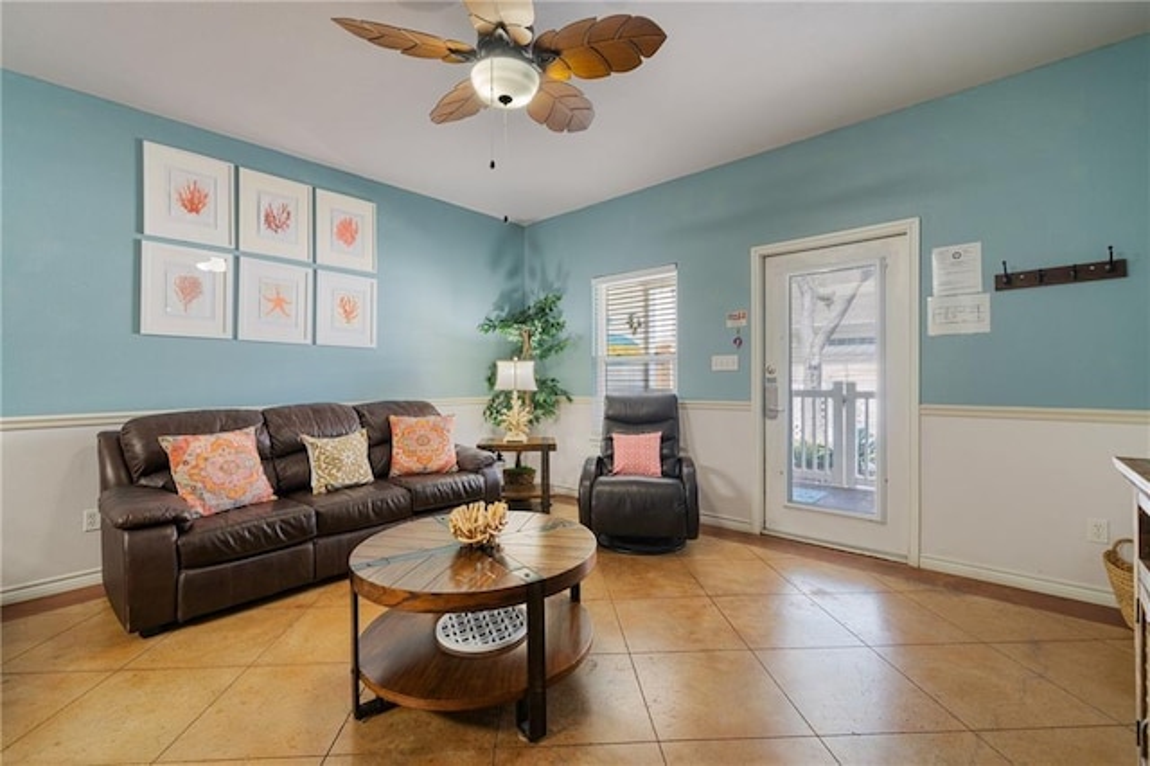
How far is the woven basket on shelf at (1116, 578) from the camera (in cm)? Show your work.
Edge pixels: (1126, 538), (1129, 629)
Physical span ~ 39.1 cm
Apparent span = sqrt((1129 - 1126)**2 + (629 - 538)**2) = 91 px
Focal length ~ 480 px
Distance = focal length * physical span / apparent span = 480 * 39.1 / 91 = 206.2 cm
